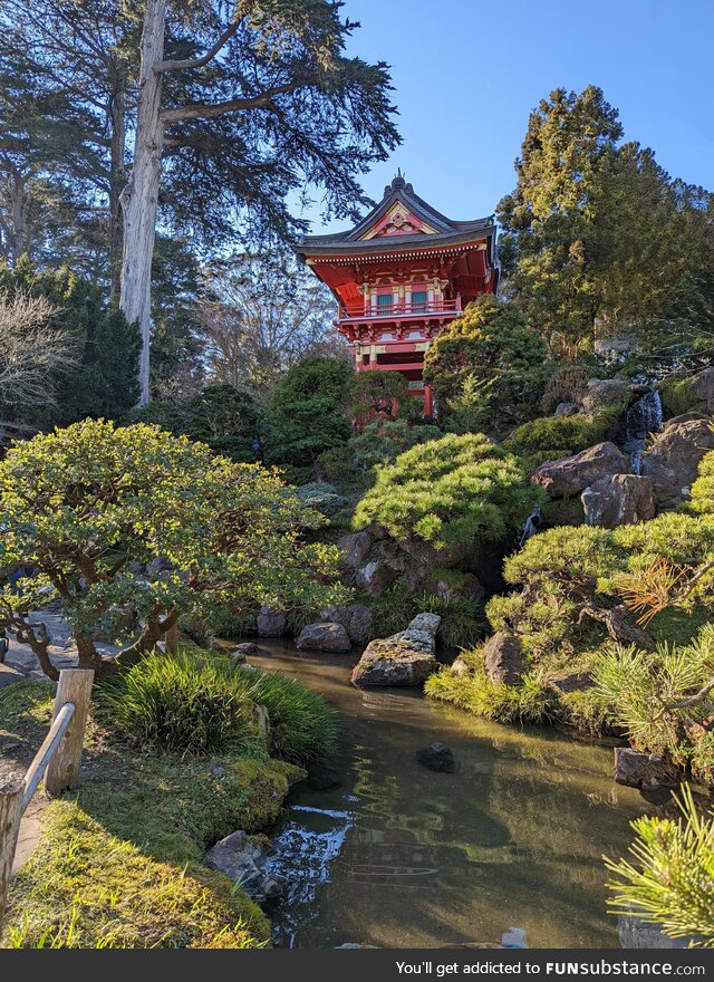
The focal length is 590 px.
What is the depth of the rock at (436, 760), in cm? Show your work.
Edge pixels: (416, 758), (455, 758)
Actual size ≈ 33.1 cm
Size in pixels = 455 − 416 = 39 px
Distance = focal length × actual size ÷ size in pixels = 590 × 33.1 ÷ 39 = 500.7 cm
